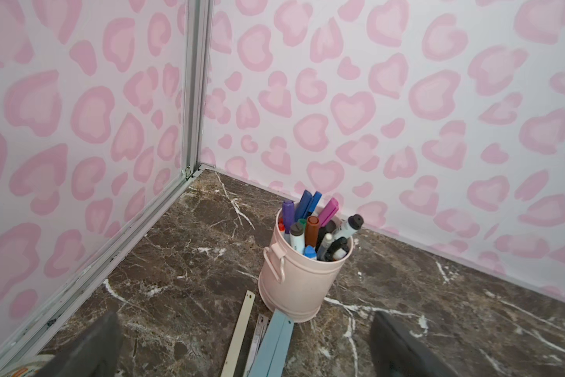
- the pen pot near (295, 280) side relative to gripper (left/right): right
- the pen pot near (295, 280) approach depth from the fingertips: 151 millimeters
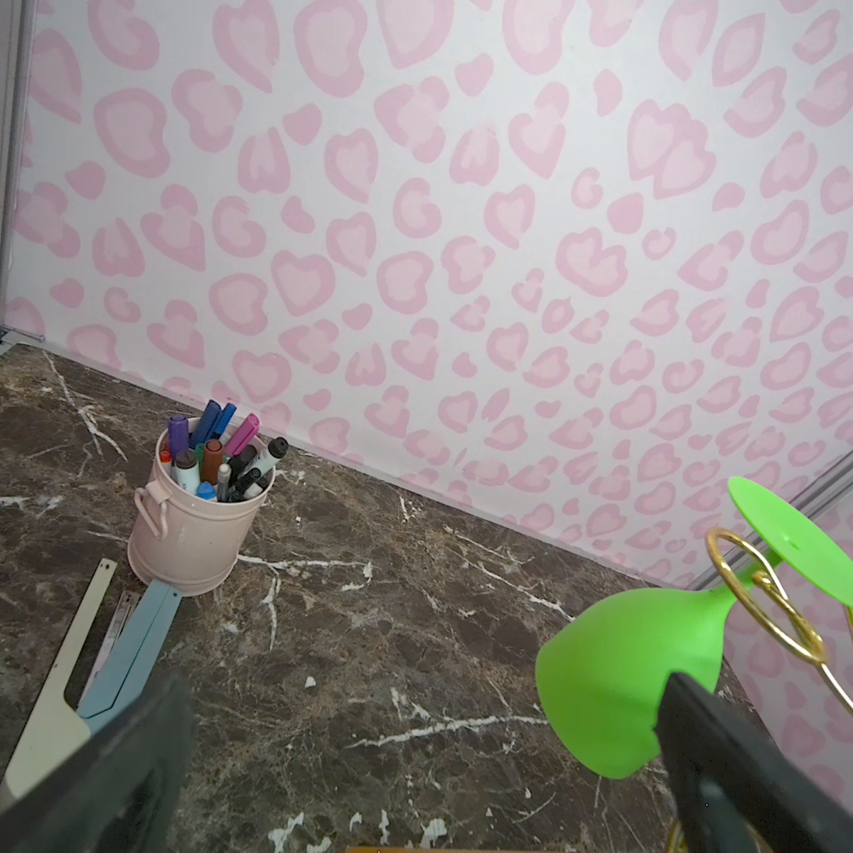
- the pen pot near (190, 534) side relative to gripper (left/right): left
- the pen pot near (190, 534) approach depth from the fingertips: 233 millimeters
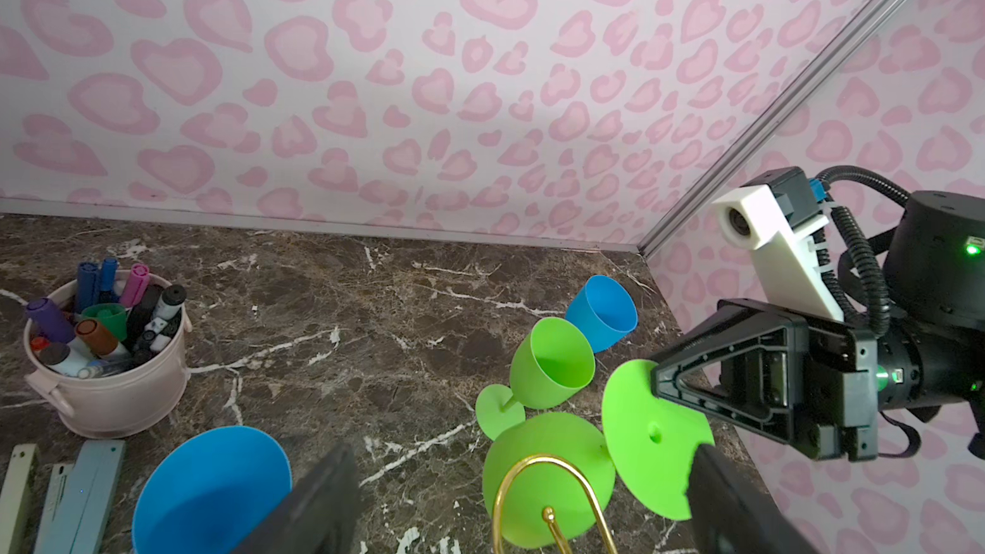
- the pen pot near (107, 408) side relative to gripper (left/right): left
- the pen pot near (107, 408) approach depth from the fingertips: 182 millimeters
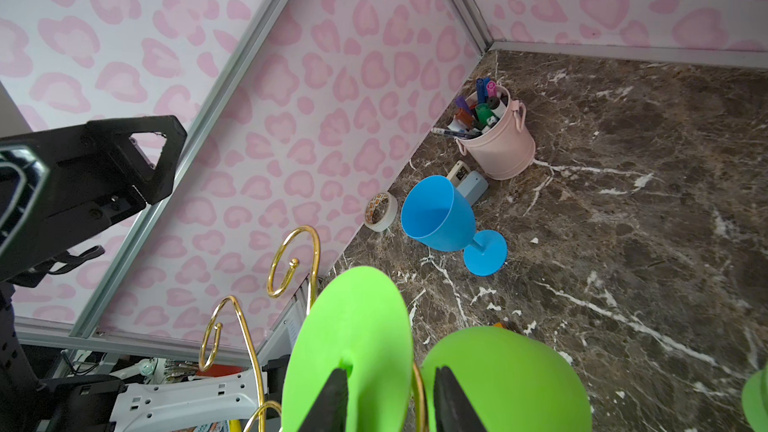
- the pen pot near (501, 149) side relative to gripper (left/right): right
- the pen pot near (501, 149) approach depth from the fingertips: 375 millimeters
